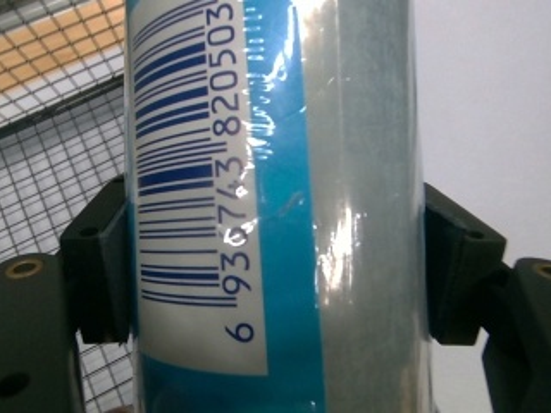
* **camera depth of the spot at pixel [145, 21] (mm):** 73
* **range to the spot at pixel [324, 314] (mm):** 65
* **the spot at pixel [293, 66] depth (mm):** 65
* **the spot at pixel [355, 172]/the spot at pixel [508, 224] farther from lens:** spot at pixel [508, 224]
